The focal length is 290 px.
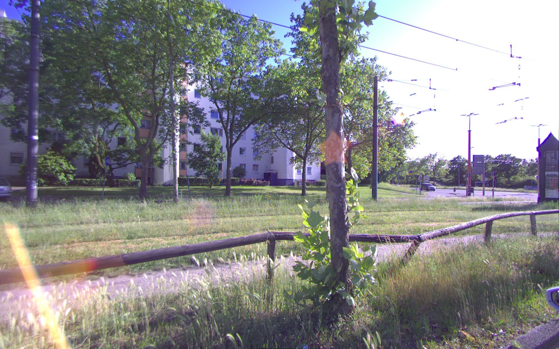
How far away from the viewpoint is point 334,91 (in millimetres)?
2765

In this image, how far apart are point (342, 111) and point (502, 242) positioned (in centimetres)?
499

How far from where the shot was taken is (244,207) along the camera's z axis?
1221cm

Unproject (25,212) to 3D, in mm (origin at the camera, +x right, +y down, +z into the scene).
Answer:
(-7888, 1076, 8841)

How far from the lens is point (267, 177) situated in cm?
5298

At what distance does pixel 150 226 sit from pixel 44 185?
2852 centimetres

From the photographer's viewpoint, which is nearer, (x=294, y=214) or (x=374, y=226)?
(x=374, y=226)

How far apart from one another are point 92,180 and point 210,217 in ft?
98.1

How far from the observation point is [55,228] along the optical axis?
21.6 feet

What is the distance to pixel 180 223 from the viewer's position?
7.86 m

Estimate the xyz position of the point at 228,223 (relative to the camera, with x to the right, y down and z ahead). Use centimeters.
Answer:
(-156, 131, 838)

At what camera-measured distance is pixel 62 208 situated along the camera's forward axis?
11.1 meters

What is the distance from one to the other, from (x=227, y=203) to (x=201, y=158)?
2211 centimetres

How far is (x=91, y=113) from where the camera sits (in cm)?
2368

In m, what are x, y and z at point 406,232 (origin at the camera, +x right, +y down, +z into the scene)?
(3.21, 1.39, 7.37)

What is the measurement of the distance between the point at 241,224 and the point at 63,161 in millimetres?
33339

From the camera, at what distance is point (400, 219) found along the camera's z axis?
10411 mm

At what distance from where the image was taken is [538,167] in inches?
868

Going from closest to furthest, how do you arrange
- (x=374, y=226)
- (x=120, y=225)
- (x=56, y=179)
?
(x=120, y=225)
(x=374, y=226)
(x=56, y=179)

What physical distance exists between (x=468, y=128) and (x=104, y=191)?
50635 millimetres

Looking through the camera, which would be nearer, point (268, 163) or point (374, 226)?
point (374, 226)

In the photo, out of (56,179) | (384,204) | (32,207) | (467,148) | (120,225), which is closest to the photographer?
(120,225)

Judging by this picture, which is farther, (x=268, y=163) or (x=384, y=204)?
(x=268, y=163)
